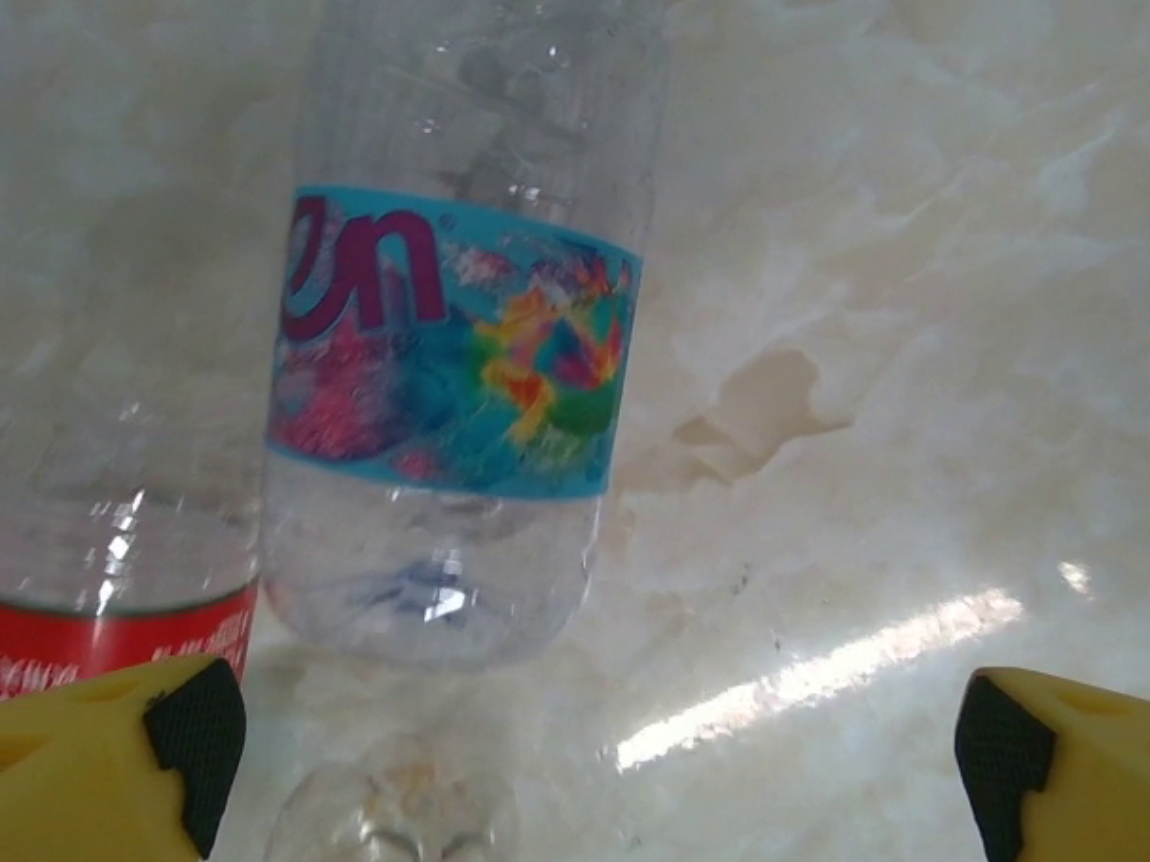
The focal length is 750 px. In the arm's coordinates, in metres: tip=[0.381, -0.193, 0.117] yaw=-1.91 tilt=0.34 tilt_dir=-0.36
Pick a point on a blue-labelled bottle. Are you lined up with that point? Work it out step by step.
Blue-labelled bottle: pixel (451, 370)
Going straight down, the gripper lands at: (596, 509)
Offset right in the image: about -0.024 m
Offset up in the image: about 0.039 m
Image right, in the arm's axes = (cos(yaw), sin(yaw)) = (cos(-1.91), sin(-1.91)) = (-0.333, -0.943)
Image up, in the arm's axes = (-sin(yaw), cos(yaw)) = (0.943, -0.333)
Move = offset right * image right + offset up * image up = -0.024 * (-0.333, -0.943) + 0.039 * (0.943, -0.333) = (0.045, 0.010) m
Target = tip + move = (0.381, -0.193) + (0.045, 0.010) = (0.426, -0.183) m
Length of the move = sqrt(0.045^2 + 0.010^2) = 0.046 m
Lined up (within 0.02 m)? 0.046 >= 0.02, so no
